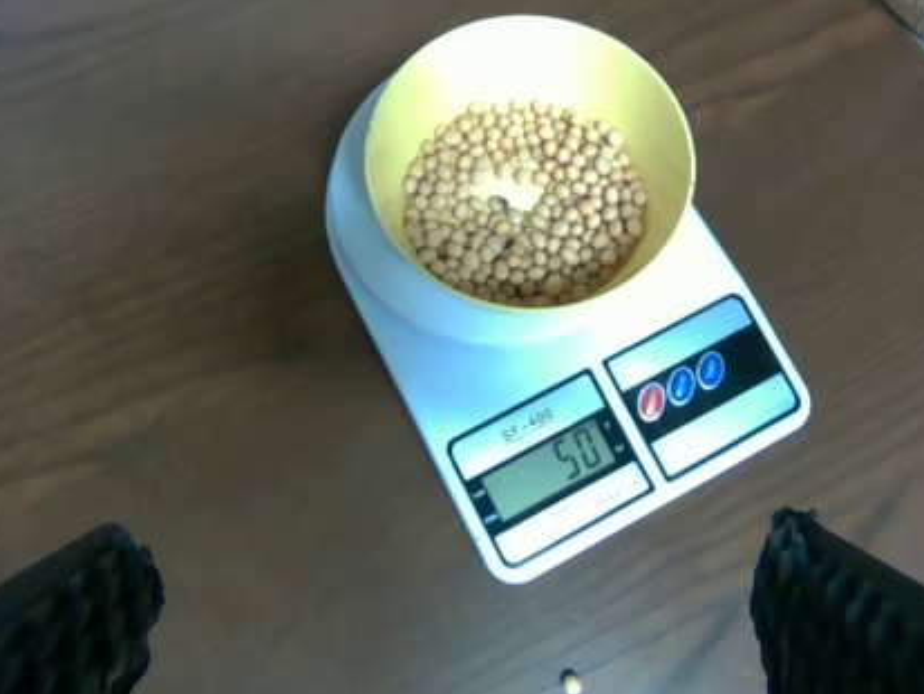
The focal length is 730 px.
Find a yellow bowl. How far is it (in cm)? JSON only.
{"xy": [508, 59], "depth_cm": 29.4}
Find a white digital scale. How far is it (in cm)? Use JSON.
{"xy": [582, 419], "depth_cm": 29.6}
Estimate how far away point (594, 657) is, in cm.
28.6
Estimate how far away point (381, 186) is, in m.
0.269
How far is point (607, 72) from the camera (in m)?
0.288
